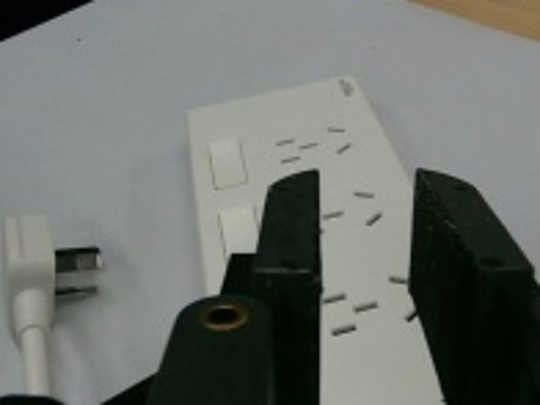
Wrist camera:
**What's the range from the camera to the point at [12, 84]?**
Somewhere near 15.2 inches.

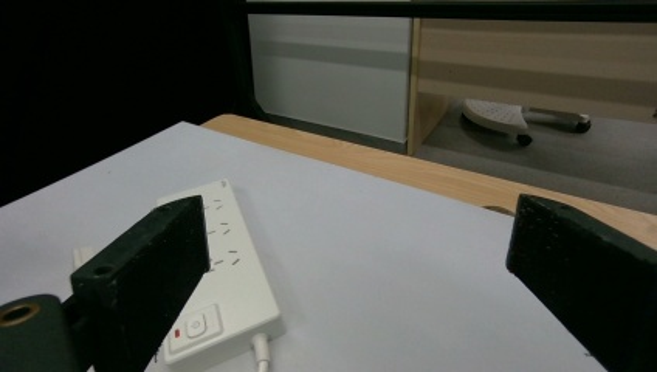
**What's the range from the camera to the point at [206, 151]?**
Somewhere near 20.8 inches.

